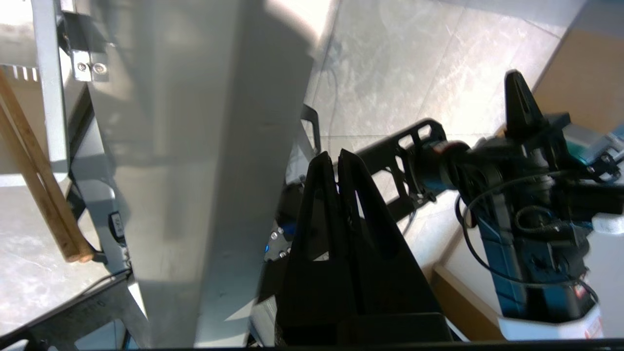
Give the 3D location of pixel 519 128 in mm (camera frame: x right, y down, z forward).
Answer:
(265, -64, 399)

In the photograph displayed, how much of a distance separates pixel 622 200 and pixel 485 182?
0.14m

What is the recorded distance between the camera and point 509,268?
0.47 m

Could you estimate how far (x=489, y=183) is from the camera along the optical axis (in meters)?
0.42

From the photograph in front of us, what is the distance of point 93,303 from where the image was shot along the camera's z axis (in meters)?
0.40

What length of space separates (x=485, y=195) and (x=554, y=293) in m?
0.17

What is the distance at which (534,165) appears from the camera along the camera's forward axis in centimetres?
39.0

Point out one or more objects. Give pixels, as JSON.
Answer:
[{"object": "grey metal rail", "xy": [48, 87]}]

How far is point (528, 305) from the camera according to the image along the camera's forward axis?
0.47 meters

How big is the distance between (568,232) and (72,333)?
632mm

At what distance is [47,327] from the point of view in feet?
1.25

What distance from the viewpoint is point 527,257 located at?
0.44 metres

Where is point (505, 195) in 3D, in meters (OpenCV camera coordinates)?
(0.261, 0.022, 0.423)

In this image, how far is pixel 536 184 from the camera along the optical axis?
1.298ft

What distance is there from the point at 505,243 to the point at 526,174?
0.11 m
